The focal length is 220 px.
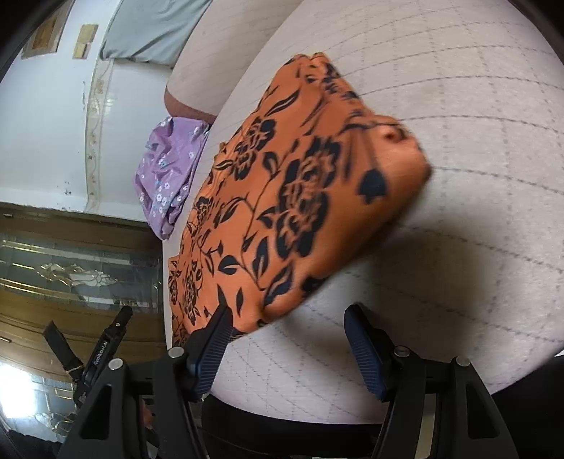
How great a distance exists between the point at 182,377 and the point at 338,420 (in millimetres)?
131

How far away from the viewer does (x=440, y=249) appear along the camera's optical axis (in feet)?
0.290

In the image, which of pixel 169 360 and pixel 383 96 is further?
pixel 383 96

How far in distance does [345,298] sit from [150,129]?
3.764ft

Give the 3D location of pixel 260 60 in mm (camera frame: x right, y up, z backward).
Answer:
(-50, 389, -399)

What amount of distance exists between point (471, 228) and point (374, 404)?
11.6cm

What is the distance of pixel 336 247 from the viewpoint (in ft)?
0.315

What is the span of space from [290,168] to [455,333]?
14.0 centimetres

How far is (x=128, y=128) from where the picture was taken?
81.7 centimetres

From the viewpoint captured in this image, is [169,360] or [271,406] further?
[271,406]

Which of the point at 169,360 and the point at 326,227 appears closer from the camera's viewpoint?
the point at 169,360

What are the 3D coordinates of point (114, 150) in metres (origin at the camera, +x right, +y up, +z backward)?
(-0.890, 0.445, -0.882)

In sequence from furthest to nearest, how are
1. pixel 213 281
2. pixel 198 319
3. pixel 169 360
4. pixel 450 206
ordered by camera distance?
pixel 198 319
pixel 213 281
pixel 450 206
pixel 169 360

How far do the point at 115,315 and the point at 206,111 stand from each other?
1.100 m

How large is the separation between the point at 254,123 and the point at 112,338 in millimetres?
306

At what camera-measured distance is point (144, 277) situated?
112.0 cm

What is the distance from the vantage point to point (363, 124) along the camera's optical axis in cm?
8.2

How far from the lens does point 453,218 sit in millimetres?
85

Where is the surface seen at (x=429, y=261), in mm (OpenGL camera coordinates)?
(73, -14, -92)

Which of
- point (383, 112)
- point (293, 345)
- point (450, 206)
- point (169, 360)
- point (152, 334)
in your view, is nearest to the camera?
point (169, 360)

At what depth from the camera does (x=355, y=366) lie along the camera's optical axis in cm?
11.3

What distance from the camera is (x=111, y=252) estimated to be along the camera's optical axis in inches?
41.48

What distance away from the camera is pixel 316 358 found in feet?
0.451
